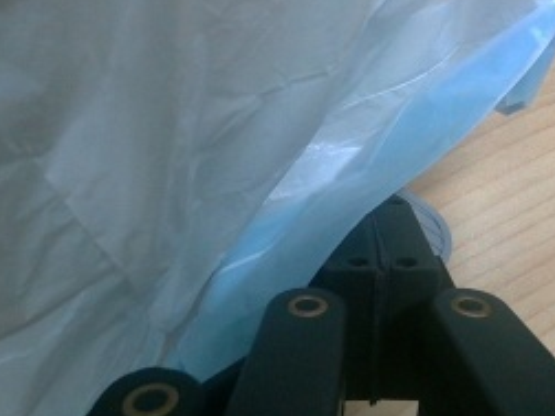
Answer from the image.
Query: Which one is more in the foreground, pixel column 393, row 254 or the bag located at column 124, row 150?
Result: The bag located at column 124, row 150 is the nearer one.
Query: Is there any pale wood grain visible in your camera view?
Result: Yes, a pale wood-grain surface shows on the right side.
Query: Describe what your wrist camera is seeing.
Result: A crinkled, translucent bluish plastic sheet or bag fills much of the view, with your dark gripper fingers below it and a light wooden surface on the right, where the edge of a clear round object peeks out.
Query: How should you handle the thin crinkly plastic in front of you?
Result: Pinch a fold gently and lift slowly, avoiding tears.
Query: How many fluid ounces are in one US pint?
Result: 16 US fluid ounces
